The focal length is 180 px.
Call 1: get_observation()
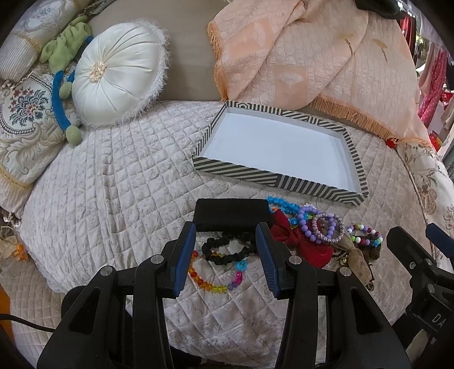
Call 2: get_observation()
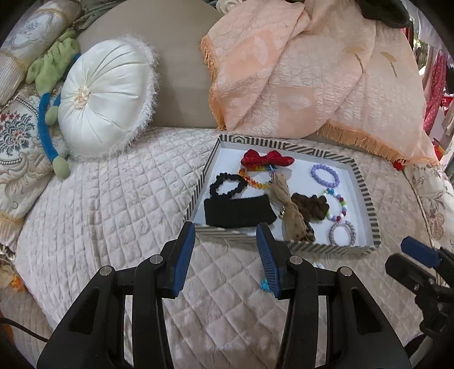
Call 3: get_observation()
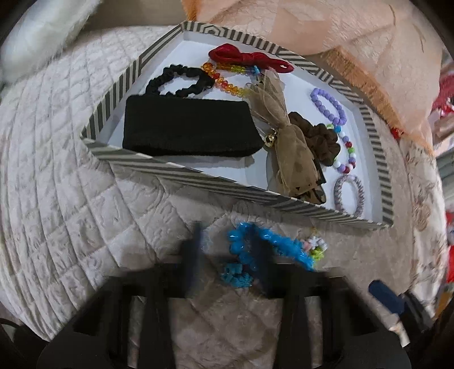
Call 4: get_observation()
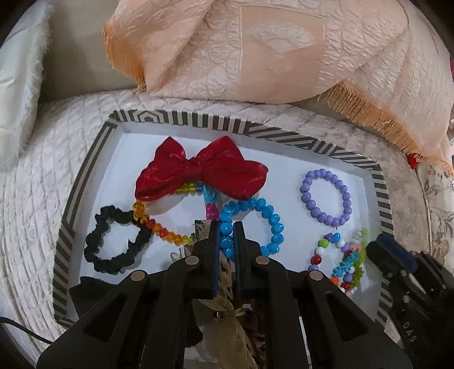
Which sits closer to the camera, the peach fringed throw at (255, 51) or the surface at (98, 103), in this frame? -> the peach fringed throw at (255, 51)
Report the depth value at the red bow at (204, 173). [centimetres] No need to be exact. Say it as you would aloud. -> fourteen centimetres
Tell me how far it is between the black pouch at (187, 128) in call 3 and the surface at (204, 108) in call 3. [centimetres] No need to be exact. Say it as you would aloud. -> two centimetres
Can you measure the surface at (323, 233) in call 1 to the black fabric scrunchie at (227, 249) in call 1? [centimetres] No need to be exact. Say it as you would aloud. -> fourteen centimetres
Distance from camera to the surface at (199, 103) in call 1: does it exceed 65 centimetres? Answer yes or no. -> no
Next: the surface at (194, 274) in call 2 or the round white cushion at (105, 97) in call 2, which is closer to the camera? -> the surface at (194, 274) in call 2
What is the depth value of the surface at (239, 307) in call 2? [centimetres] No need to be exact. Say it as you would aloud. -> nineteen centimetres
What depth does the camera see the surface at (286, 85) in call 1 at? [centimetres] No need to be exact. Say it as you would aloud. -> forty-one centimetres
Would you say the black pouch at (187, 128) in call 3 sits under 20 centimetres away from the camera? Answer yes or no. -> yes
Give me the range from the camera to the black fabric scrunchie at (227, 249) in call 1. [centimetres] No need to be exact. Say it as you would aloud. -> twenty-three centimetres
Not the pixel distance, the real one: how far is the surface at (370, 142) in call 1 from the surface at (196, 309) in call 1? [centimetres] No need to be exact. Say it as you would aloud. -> sixty-two centimetres
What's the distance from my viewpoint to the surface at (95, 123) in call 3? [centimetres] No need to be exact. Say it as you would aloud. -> ten centimetres
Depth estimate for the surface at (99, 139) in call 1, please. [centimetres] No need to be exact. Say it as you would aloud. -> forty centimetres
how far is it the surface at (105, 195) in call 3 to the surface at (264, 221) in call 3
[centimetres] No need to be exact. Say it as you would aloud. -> thirteen centimetres
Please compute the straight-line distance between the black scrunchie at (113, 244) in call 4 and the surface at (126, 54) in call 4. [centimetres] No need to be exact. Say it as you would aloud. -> twenty-three centimetres
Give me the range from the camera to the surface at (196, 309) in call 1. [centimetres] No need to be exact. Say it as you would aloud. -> eighteen centimetres
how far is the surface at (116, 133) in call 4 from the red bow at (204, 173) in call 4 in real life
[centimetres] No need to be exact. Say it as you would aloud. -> twelve centimetres
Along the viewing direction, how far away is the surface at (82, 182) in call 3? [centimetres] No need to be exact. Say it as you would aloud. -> eleven centimetres
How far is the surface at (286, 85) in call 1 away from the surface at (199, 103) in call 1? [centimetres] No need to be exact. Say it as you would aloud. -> twenty-eight centimetres
